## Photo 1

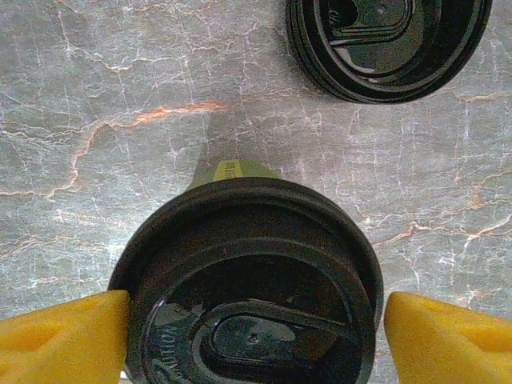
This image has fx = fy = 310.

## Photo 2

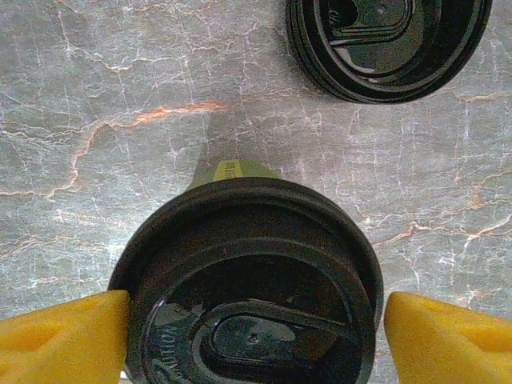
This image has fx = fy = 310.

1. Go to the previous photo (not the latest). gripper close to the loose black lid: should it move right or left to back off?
Left.
